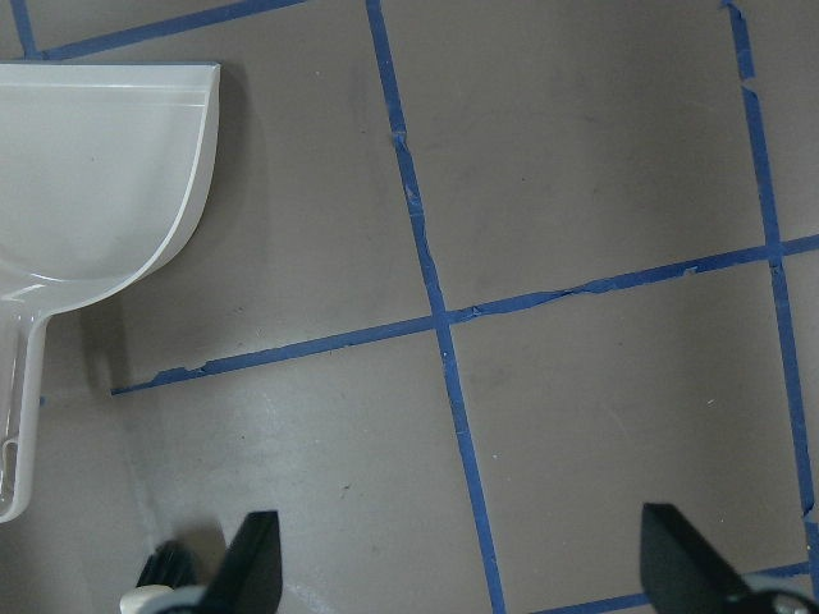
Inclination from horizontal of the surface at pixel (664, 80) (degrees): 0°
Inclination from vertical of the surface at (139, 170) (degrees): 88°
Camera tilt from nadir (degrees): 7°
